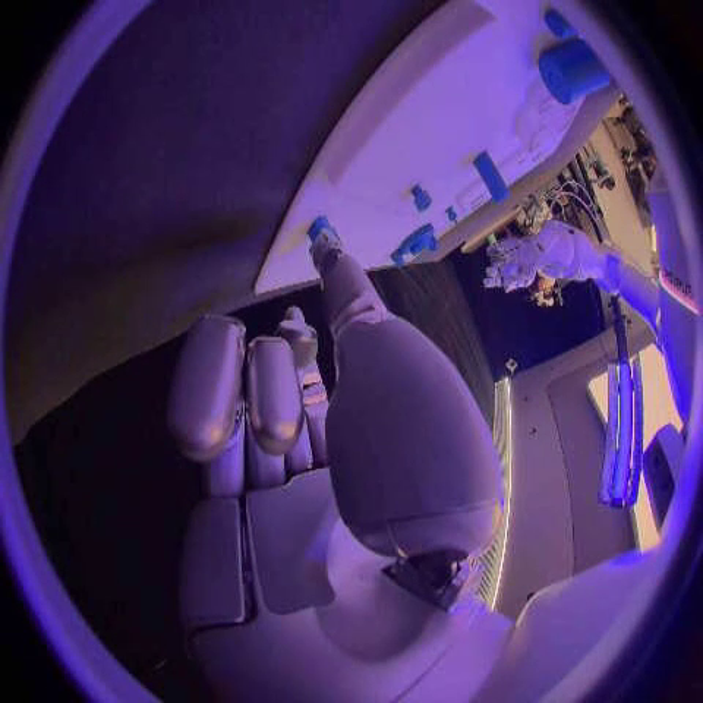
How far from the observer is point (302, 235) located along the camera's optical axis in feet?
0.449

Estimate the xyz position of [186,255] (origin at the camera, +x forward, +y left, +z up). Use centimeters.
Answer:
(8.8, 9.3, 4.4)

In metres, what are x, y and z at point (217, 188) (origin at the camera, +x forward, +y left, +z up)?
(0.070, 0.061, 0.061)

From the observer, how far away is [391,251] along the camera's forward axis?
0.979ft

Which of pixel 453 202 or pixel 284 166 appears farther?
pixel 453 202

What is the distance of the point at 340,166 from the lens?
8.2cm

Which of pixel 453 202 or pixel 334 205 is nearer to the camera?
pixel 334 205

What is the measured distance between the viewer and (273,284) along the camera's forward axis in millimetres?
179

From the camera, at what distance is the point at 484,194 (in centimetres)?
22.7

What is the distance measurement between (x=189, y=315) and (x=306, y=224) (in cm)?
11.4

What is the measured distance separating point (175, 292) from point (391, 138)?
15.1cm

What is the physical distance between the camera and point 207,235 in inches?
3.48

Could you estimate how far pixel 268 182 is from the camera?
0.086 metres

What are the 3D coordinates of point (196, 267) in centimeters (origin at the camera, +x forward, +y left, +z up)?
(10.2, 9.5, 4.3)

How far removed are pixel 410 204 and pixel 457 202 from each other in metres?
0.150

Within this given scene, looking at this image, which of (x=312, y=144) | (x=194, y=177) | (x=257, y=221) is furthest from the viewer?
(x=257, y=221)

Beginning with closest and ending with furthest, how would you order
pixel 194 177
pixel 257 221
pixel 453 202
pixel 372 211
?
1. pixel 194 177
2. pixel 257 221
3. pixel 372 211
4. pixel 453 202

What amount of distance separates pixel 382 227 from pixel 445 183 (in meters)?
0.077

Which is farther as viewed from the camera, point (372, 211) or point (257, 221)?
point (372, 211)

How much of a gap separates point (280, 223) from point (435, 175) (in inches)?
4.85

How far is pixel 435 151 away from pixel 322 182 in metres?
0.075

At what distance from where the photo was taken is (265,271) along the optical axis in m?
0.152

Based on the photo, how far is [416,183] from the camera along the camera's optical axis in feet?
0.410
